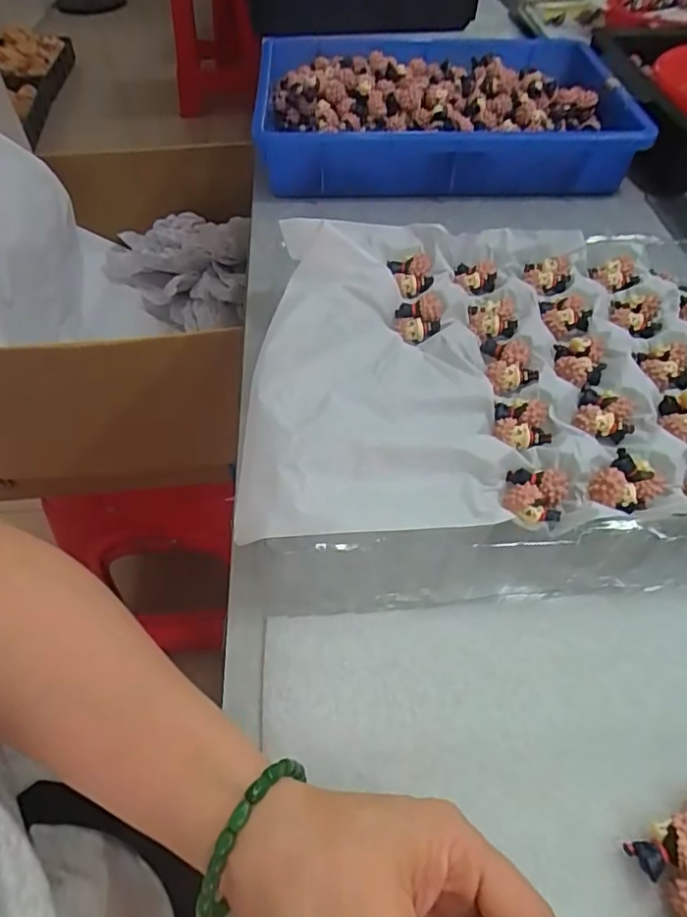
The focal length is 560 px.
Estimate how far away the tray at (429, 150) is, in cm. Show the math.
Edge pixels: (251, 124), (657, 127)
Real size ≈ 42.8 cm
Size in pixels = √((657 − 251)² + (127 − 124)²) = 406 px
Distance = focal length × real size / size in pixels = 560 × 42.8 / 406 = 59.0 cm
